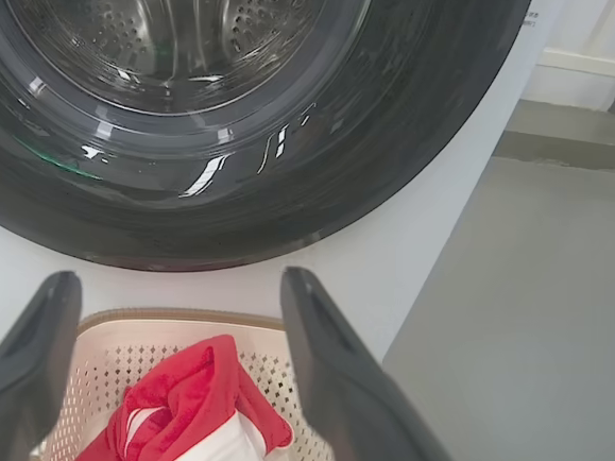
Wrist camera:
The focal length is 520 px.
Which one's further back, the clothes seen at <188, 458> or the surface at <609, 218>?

The surface at <609, 218>, by depth.

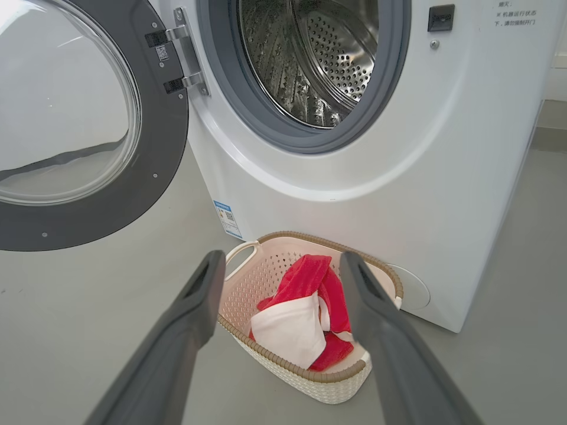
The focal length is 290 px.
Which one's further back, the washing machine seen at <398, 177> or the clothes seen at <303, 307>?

The clothes, by depth.

